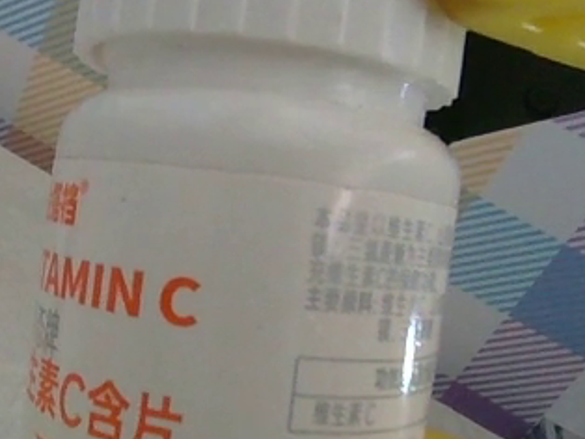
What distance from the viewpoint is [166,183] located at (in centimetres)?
6.2

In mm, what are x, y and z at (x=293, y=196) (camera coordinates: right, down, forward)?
(0, -2, 62)

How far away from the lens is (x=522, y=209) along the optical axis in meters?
0.680

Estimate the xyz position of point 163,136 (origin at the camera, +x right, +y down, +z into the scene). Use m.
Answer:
(-0.011, -0.007, 0.062)

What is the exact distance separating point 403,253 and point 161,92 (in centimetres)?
2.6

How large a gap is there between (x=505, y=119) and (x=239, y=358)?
0.343 ft

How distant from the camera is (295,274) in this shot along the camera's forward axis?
0.205 ft

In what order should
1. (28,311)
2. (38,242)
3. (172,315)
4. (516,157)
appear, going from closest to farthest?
(172,315) < (28,311) < (38,242) < (516,157)

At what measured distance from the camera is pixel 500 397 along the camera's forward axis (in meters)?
0.753

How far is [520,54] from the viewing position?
0.143 metres

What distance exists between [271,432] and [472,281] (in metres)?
0.673

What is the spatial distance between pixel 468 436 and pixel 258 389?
643 mm

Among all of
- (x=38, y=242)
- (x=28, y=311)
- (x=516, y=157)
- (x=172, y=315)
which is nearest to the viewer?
(x=172, y=315)

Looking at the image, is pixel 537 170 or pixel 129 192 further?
pixel 537 170

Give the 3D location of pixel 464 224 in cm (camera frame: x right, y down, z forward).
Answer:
(15.5, 0.4, 69.4)

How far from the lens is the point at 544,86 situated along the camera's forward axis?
0.144 metres

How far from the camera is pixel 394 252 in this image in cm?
6.8

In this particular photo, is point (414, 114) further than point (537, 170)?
No

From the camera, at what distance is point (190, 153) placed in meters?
0.062

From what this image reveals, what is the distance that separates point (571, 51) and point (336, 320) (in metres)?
0.042

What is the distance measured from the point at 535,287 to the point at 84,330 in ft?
2.248

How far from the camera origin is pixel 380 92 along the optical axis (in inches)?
2.69

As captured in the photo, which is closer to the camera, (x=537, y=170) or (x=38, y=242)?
(x=38, y=242)
